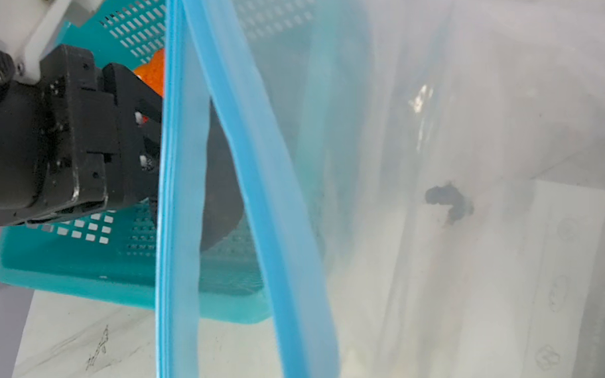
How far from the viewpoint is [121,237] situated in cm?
47.1

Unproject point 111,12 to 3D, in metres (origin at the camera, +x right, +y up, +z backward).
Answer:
(-0.186, 0.161, -0.434)

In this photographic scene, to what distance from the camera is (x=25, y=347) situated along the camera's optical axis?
537mm

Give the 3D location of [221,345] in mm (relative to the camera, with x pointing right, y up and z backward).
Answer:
(-66, -118, -358)

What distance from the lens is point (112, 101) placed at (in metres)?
0.205

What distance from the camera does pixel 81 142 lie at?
0.192 m

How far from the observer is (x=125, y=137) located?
0.685 ft

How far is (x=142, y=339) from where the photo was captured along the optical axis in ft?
1.363

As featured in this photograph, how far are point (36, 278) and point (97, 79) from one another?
0.216 m

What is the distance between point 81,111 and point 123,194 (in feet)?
0.126

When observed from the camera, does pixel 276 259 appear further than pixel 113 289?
No

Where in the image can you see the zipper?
(188, 154)

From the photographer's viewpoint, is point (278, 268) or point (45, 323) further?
point (45, 323)

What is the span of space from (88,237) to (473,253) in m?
0.377

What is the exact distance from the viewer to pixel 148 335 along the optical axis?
413mm

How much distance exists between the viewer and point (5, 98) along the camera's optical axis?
0.189 meters

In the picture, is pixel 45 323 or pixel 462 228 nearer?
pixel 462 228

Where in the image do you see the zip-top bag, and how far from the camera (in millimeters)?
(527, 119), 263 millimeters
